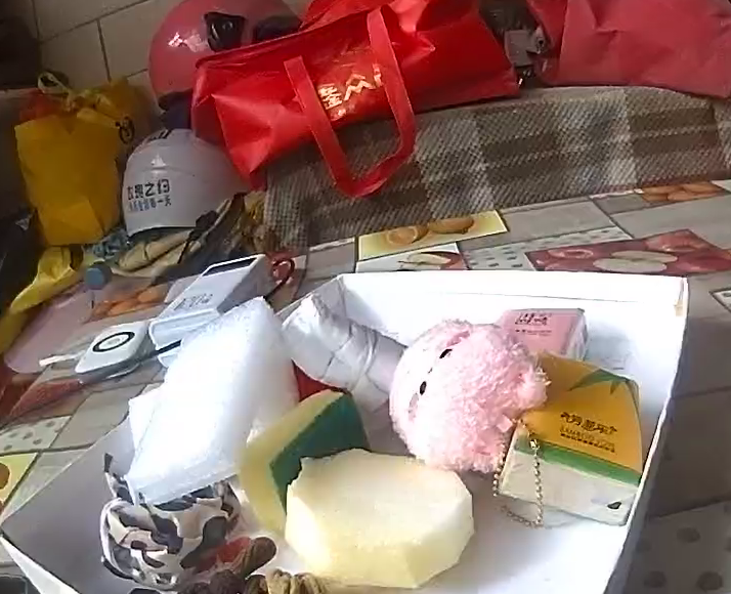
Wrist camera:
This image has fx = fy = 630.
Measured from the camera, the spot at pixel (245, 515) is 27.4 cm away.
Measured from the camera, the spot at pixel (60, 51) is 108.4 cm away.
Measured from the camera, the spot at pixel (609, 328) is 35.7 cm away.
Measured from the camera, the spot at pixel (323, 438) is 25.9 cm away.
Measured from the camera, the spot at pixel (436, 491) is 21.9 cm away.
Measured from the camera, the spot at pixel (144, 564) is 22.6 cm away.
